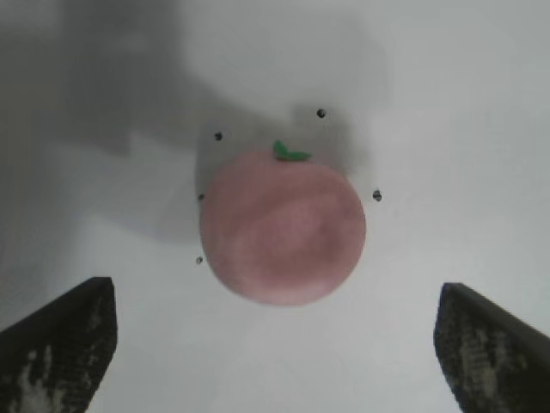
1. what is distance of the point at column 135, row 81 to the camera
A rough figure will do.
213 mm
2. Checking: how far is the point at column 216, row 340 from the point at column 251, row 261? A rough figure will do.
63 mm
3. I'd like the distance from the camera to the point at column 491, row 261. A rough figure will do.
207 mm
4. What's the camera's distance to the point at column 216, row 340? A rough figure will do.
216 mm
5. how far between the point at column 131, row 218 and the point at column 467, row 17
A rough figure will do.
184 mm
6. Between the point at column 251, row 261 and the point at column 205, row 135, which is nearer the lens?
the point at column 251, row 261
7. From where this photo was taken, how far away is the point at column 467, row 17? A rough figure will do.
203 mm
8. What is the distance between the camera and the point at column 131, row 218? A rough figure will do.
217 mm
